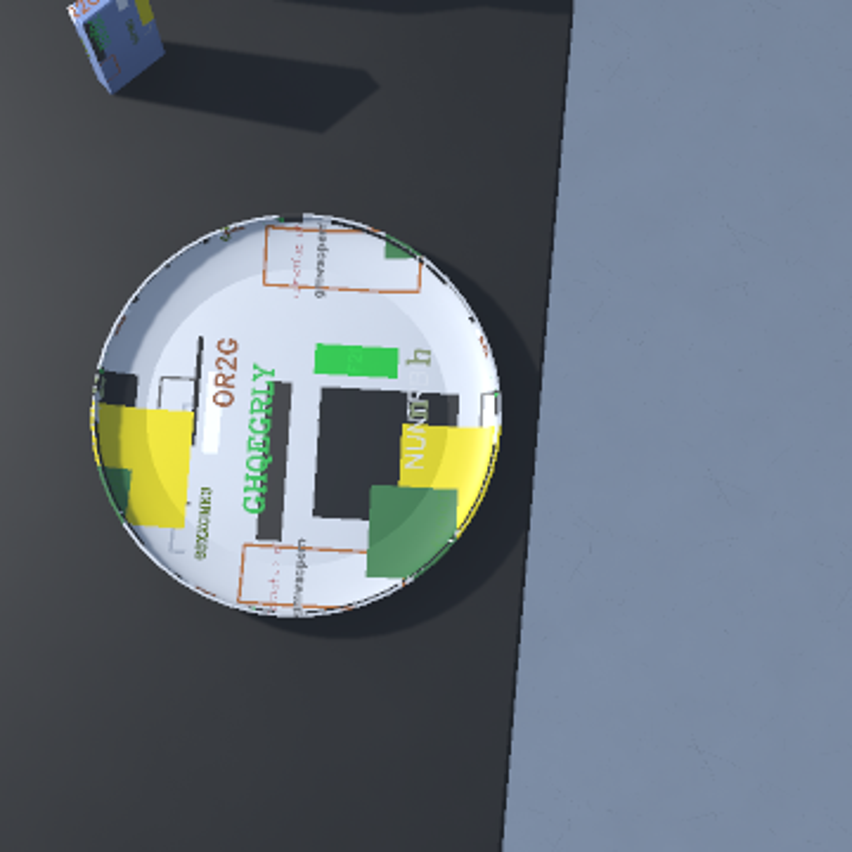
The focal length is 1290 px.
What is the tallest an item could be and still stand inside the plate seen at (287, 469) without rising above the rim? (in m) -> 0.010
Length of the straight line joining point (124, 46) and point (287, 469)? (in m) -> 0.189
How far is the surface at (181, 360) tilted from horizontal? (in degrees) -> 0
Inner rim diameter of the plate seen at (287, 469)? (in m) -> 0.166
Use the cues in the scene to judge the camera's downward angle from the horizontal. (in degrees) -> 79
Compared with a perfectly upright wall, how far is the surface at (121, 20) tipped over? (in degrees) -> 0
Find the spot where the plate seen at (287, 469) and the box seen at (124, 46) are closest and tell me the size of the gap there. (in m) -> 0.081
